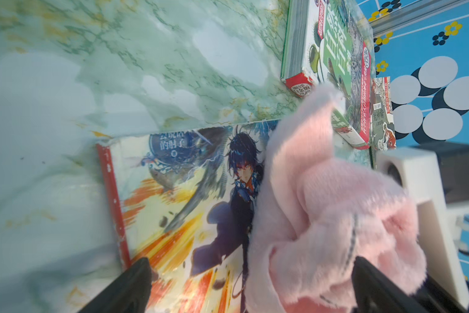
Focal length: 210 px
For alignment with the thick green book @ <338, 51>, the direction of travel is right.
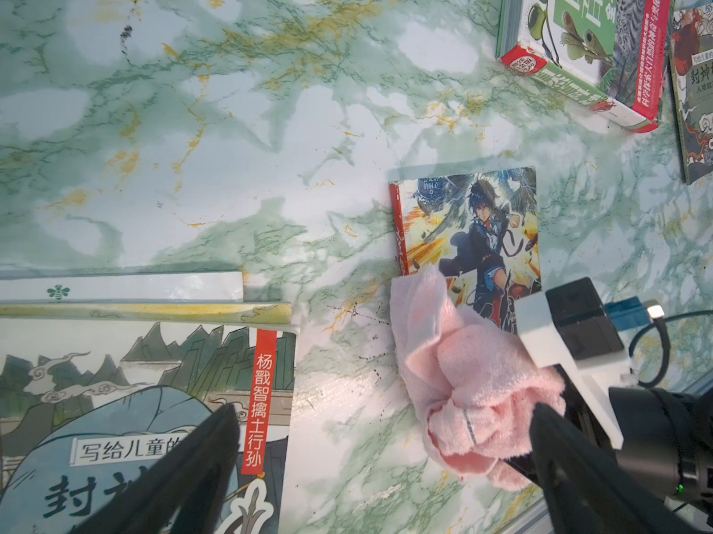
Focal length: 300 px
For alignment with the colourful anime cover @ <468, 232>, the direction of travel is right.
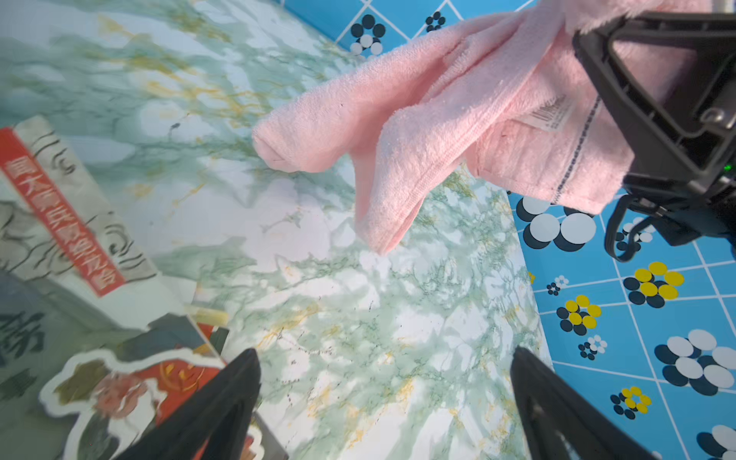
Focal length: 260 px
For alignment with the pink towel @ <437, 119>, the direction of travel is right.
